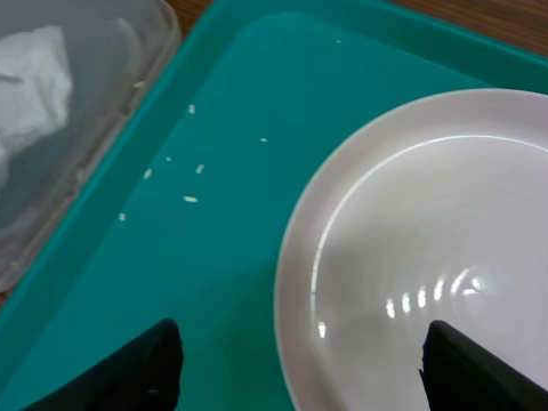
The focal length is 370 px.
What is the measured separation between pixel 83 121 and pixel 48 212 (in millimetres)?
53

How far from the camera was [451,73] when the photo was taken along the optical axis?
191 millimetres

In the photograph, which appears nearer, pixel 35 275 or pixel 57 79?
pixel 35 275

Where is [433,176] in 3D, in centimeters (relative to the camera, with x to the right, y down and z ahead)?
(7.7, -1.4, 17.2)

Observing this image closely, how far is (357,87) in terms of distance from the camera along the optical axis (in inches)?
7.76

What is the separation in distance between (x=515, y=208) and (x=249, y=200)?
128mm

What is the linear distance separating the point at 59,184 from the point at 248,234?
0.102 m

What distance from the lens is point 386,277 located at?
16.5 centimetres

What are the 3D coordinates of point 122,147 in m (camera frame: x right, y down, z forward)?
(-0.077, -0.030, 0.196)

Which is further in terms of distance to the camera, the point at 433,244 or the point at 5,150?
the point at 5,150

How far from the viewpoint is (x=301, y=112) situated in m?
0.198

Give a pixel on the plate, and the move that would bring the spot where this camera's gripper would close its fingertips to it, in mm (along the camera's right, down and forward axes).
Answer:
[488,228], offset (92, -24, 70)

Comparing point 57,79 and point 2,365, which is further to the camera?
point 57,79

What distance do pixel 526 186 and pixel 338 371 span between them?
12.2 centimetres

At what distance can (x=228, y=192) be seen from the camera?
7.58 inches

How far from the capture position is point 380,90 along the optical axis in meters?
0.195

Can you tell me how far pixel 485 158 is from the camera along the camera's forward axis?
6.71 inches

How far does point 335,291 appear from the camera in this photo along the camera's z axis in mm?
165
